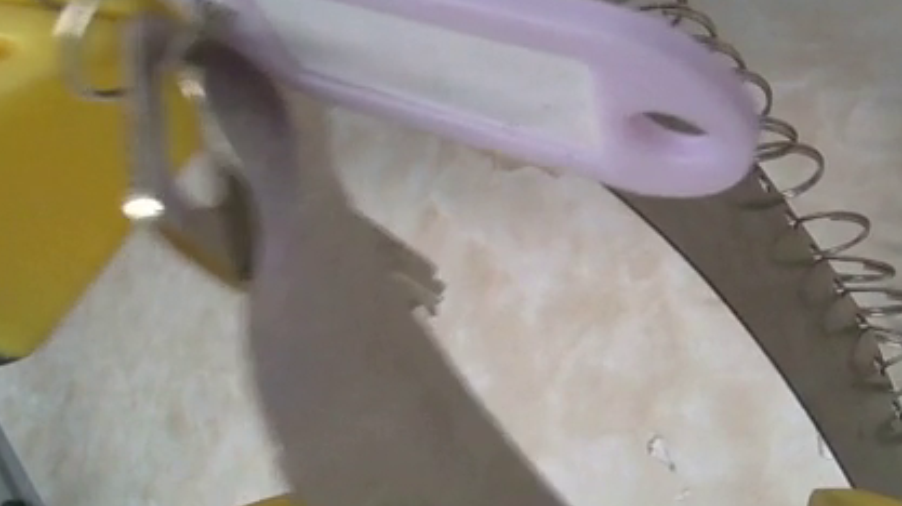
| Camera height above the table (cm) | 20.3 |
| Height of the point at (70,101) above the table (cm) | 18.3 |
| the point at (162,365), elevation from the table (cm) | 0.0 |
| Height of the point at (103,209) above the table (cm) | 17.5 |
